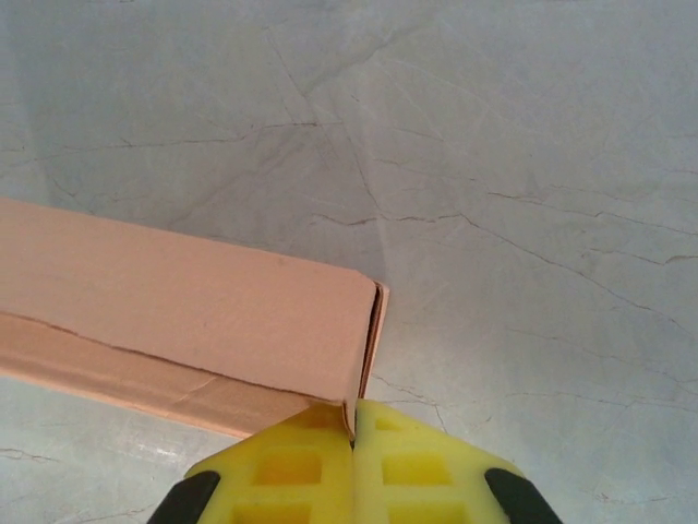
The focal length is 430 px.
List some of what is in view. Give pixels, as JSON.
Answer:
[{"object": "paper box", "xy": [185, 317]}]

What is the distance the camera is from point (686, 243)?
18.5 centimetres

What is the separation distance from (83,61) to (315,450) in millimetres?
249

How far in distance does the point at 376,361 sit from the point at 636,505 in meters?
0.123

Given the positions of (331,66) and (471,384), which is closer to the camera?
(471,384)

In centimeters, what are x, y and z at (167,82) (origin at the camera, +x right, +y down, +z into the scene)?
(-9.1, -9.4, 22.0)

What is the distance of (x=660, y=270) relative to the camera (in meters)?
0.186

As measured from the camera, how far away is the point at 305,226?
0.205 m

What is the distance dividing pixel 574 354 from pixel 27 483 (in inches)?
10.42

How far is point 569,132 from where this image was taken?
7.70 inches

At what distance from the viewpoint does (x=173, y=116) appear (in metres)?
0.218

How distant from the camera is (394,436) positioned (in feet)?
0.243

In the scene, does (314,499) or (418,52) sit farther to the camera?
(418,52)

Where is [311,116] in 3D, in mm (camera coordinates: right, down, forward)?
(-16, -72, 210)

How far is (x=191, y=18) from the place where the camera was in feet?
0.730

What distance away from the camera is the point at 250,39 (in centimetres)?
21.7

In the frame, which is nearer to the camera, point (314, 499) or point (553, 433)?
point (314, 499)

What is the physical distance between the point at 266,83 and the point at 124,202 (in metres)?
0.094
